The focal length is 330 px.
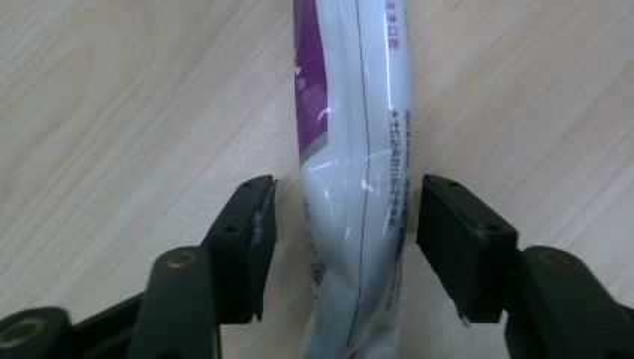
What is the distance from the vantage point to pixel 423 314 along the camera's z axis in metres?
0.12

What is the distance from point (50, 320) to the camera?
52mm

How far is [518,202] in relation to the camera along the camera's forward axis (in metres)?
0.12

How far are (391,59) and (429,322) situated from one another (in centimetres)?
9.1

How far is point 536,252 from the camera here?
0.07m

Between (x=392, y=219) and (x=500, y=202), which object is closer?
(x=392, y=219)

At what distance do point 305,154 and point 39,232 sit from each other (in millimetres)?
105

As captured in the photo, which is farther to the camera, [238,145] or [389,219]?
[238,145]

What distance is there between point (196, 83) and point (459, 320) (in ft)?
0.42

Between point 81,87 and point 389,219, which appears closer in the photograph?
point 389,219

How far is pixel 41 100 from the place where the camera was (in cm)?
11.8

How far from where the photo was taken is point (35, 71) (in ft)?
0.39

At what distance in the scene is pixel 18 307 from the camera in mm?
118

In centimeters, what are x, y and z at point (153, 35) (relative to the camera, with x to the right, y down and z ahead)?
(-6.0, -5.2, 11.7)

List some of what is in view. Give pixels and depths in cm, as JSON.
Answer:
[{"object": "tube", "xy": [352, 186], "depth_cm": 8.8}]

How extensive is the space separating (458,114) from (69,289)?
0.15 metres

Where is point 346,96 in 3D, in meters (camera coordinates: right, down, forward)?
(0.008, -0.023, 0.089)

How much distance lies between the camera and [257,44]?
11.6 cm
